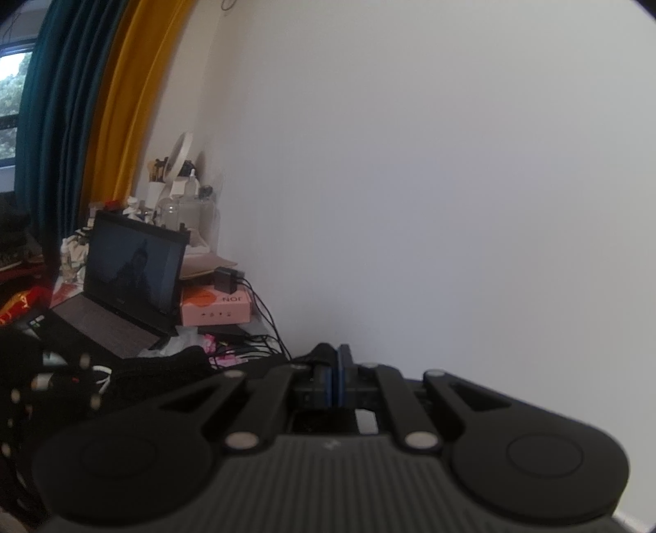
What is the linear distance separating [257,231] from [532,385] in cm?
69.6

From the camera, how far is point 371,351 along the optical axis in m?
0.497

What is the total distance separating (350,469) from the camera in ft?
0.153

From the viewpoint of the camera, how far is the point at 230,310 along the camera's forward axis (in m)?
0.728

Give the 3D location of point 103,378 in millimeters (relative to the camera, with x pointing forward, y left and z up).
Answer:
(439, 426, -211)

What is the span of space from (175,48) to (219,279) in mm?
1282

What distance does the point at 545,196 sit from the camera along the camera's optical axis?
0.926ft

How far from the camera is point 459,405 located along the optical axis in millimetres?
66

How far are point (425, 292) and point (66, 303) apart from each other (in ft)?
2.794

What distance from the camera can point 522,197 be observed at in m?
0.305

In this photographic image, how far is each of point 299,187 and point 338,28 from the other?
38.3cm

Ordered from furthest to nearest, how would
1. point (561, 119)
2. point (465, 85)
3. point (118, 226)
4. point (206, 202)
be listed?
point (206, 202) → point (118, 226) → point (465, 85) → point (561, 119)

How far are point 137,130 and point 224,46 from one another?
0.567 metres

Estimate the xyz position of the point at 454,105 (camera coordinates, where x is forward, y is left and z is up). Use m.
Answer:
(0.361, -0.179, 0.228)

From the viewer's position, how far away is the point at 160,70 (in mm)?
1109

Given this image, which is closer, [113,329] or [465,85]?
[465,85]

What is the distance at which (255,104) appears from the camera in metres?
0.791

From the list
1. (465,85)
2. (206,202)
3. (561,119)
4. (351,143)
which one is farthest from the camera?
(206,202)

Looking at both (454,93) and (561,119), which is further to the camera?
(454,93)

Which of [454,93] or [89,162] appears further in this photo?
[89,162]

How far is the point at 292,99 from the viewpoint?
25.83 inches

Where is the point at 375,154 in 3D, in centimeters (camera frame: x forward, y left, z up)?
(48.0, -8.0, 18.7)

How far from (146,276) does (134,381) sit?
33.0 centimetres
